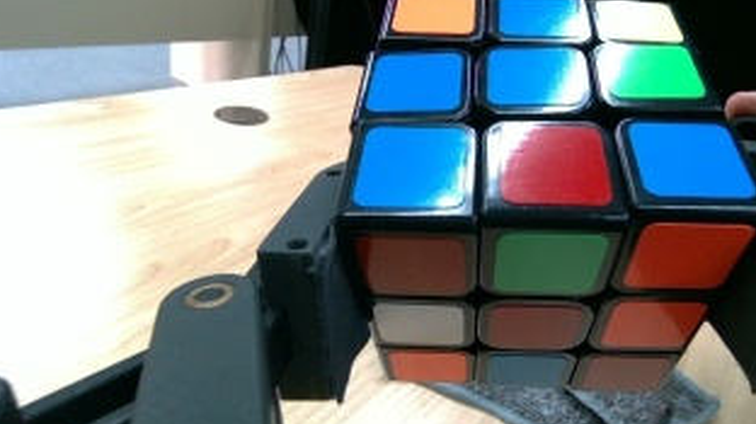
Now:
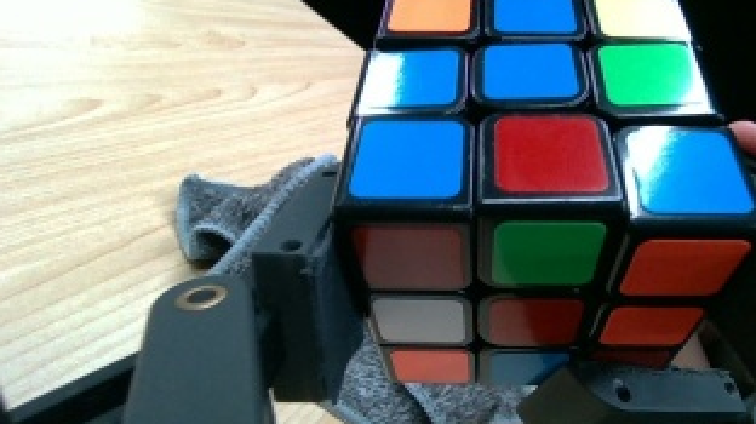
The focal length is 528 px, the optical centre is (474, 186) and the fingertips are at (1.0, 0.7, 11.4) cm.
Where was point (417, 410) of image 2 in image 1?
[597, 421]
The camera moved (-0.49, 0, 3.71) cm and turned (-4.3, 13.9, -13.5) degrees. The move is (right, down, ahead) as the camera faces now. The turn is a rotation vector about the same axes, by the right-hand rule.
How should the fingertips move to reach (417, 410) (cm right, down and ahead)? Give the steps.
In image 1: (597, 421)
Lens distortion: small
Without the rotation = (597, 421) rotated by (4.3, -13.9, 13.5) degrees = (415, 379)
Disparity in y = 379 - 410 = -31 px
Pixels from centre = 379 - 186 = 193 px
Depth = (focal length * move down - pixels from centre * move ahead) / disparity = (528 * 0 - 193 * 3.71) / (-31) = (0 - 716.03) / (-31) = -716.03 / (-31) = 23.1 cm
Right of the camera = (x - centre x) * depth / focal length = (417 - 474) * 23.1 / 528 = -2.5 cm
Down from the camera = (y - centre y) * depth / focal length = (410 - 186) * 23.1 / 528 = 9.8 cm
Offset = (right, down, depth) - fingertips = (-2.5, 9.8, 23.1) - (1.0, 0.7, 11.4) = (-3.5, 9.1, 11.7) cm
Between the fingers? no
